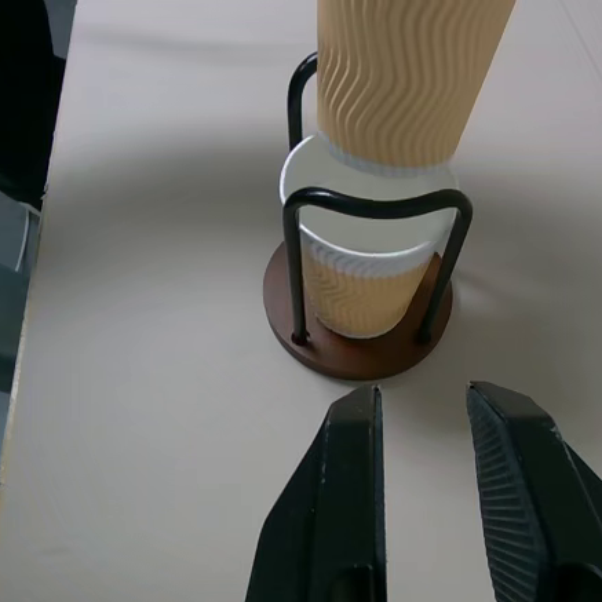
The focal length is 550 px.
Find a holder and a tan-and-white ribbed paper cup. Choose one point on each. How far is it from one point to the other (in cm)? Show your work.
Holder: pixel (328, 353), depth: about 28.1 cm
Tan-and-white ribbed paper cup: pixel (402, 61), depth: about 15.2 cm
Offset in the image plane: about 9.2 cm
Depth offset = 28.1 - 15.2 = 12.9 cm
Distance = sqrt(offset in the image plane^2 + depth offset^2) = sqrt(9.2^2 + 12.9^2) = 15.8 cm
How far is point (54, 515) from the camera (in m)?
0.243
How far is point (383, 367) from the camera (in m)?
0.282
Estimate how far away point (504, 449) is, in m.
0.077
